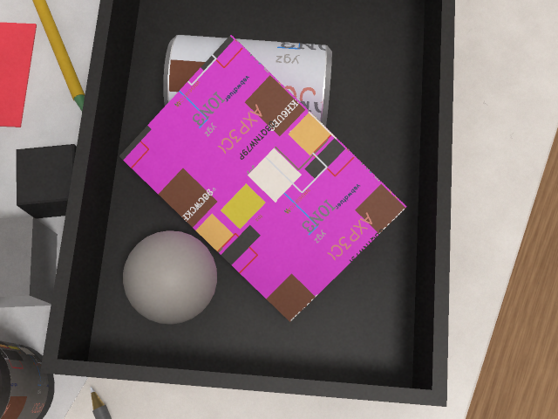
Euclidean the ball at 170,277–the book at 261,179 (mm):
96
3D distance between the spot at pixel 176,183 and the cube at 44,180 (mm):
98
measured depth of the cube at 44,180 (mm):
519
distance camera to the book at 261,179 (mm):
507
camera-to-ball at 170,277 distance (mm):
475
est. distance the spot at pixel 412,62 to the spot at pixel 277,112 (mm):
150
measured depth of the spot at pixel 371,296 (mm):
536
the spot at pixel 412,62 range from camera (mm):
585
